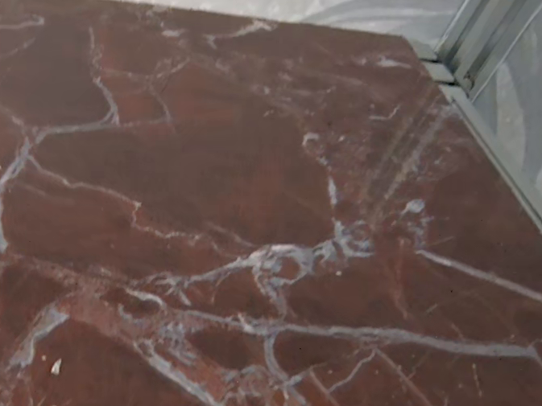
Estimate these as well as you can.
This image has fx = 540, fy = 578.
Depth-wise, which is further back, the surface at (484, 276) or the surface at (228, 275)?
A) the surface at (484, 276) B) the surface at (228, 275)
A
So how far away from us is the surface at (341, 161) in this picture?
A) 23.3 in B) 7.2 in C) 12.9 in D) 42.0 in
C
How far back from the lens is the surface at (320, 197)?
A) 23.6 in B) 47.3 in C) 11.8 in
C
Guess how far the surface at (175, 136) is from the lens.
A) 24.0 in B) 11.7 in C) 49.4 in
B
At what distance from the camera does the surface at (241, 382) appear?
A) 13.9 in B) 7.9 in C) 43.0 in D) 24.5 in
B
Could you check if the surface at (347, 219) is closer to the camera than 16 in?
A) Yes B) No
A
